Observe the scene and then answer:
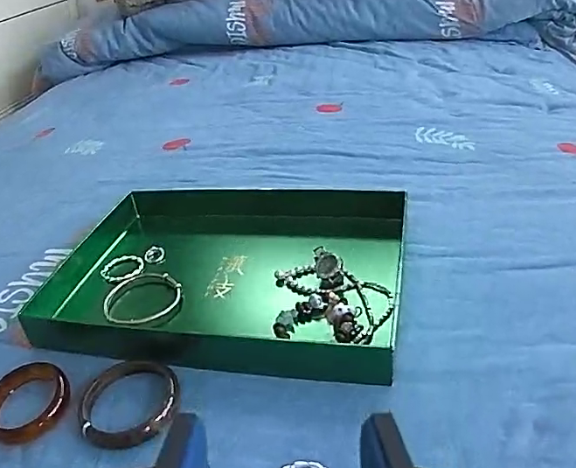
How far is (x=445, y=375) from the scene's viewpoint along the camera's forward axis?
34.1 centimetres

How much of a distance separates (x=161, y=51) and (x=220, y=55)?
18.8 cm

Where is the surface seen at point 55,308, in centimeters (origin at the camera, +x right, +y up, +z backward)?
(-20.8, -6.3, -44.5)

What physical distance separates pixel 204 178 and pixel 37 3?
5.172ft

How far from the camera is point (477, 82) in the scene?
0.95 meters

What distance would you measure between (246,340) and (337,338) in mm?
72

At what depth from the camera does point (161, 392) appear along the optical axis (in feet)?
1.17

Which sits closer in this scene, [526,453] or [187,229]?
[526,453]

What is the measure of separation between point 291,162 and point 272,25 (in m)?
0.78

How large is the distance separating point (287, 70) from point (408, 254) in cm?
74.1

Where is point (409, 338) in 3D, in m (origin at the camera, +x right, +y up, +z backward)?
(0.088, -0.075, -0.377)

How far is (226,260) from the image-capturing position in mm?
491

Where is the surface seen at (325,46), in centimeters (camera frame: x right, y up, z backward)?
(9.5, 47.6, -130.5)

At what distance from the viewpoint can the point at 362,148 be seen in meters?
0.70

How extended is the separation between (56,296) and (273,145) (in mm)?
380

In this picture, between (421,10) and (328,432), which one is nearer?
(328,432)

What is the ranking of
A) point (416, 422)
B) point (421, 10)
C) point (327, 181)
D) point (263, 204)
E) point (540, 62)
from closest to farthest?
point (416, 422) < point (263, 204) < point (327, 181) < point (540, 62) < point (421, 10)

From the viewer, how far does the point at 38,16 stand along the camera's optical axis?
5.708 ft

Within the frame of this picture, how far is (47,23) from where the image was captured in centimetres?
179.3

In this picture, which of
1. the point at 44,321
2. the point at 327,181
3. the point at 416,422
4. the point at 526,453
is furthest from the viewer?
the point at 327,181

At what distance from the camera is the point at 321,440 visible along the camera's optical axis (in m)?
0.31

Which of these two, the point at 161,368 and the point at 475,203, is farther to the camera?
the point at 475,203

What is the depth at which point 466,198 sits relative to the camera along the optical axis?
0.56 meters
